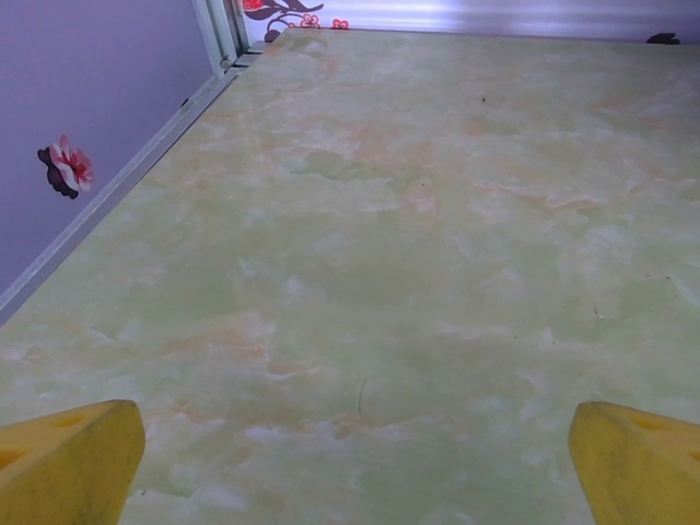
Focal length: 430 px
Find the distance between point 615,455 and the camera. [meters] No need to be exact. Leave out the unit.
0.08

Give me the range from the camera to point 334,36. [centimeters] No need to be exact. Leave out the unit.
41

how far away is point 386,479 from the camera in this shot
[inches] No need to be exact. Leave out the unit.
6

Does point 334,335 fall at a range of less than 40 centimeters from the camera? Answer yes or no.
yes

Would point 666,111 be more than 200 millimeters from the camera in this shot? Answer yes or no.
yes

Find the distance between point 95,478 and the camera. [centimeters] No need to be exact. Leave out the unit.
8

